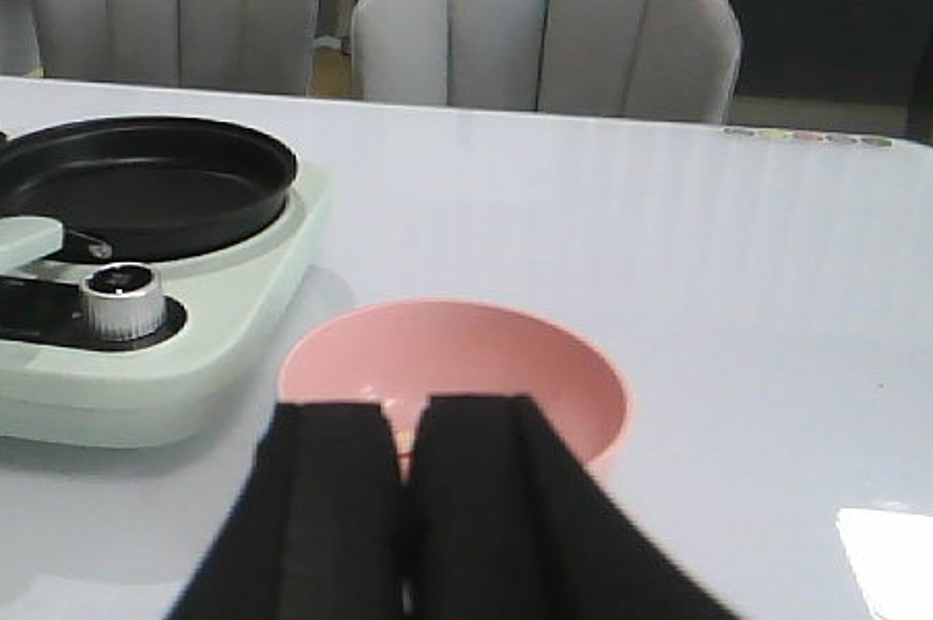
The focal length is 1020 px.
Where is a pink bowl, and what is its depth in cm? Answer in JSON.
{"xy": [398, 354], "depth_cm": 43.0}
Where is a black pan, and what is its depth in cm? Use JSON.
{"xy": [160, 189], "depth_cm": 56.1}
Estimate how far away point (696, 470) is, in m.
0.437
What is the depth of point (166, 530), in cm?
38.9
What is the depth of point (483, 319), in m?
0.437
